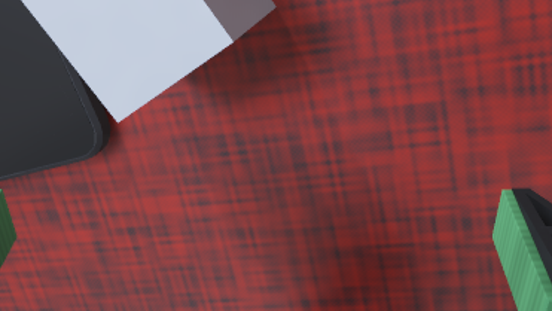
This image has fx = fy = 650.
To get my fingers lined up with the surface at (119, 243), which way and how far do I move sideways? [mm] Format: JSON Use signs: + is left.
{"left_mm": 55}
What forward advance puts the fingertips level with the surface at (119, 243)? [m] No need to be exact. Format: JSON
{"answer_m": 0.06}
